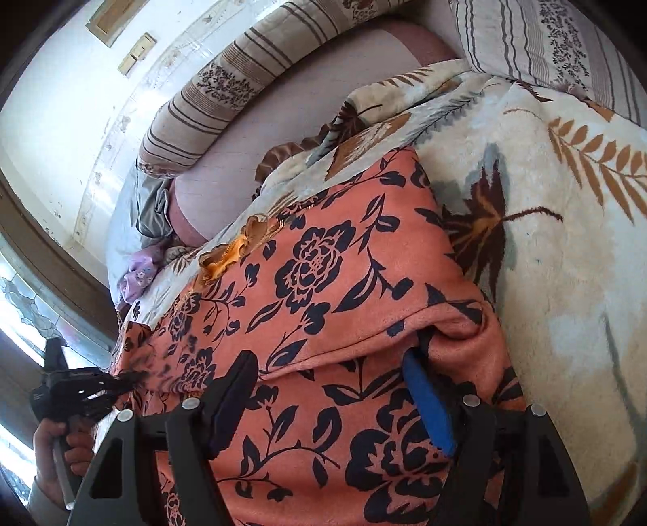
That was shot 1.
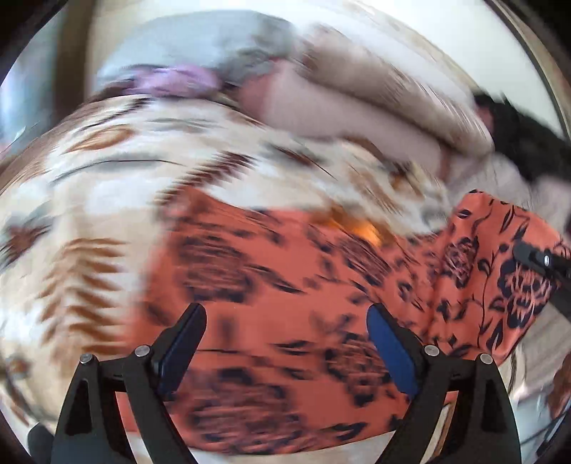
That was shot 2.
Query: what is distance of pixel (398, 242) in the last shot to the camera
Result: It's 316 mm away.
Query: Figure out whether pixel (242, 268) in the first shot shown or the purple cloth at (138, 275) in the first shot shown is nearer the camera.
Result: Pixel (242, 268) in the first shot shown is closer to the camera.
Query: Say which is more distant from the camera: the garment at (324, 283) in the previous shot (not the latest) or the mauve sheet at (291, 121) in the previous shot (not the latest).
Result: The mauve sheet is more distant.
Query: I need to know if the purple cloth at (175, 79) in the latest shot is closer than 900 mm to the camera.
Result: Yes
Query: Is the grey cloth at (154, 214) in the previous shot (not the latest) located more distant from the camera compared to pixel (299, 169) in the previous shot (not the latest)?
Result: Yes
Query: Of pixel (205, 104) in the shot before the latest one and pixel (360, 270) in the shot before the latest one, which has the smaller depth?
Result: Closer: pixel (360, 270) in the shot before the latest one
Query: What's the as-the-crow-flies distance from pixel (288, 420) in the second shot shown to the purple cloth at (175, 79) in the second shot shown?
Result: Around 643 mm.
